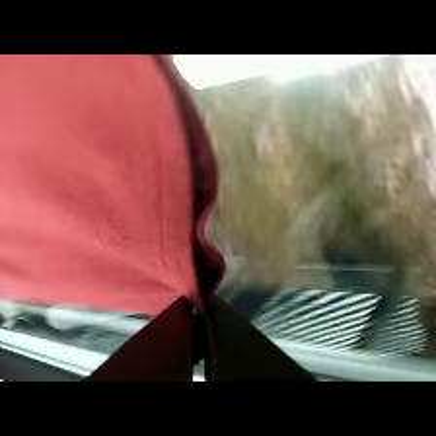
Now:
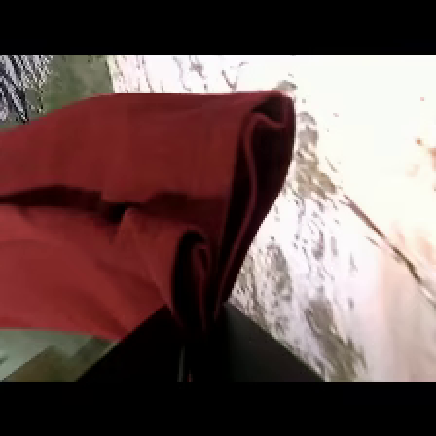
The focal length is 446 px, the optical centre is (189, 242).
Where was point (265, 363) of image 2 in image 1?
on the gripper
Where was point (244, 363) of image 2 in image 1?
on the gripper
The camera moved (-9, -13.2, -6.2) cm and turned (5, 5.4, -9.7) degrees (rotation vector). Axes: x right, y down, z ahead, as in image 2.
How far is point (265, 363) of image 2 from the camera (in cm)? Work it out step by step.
In image 1: it moves with the camera, so can't triangulate
Depth by eye ≈ 13.2 cm
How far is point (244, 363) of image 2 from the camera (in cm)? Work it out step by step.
In image 1: it moves with the camera, so can't triangulate
Depth by eye ≈ 13.4 cm
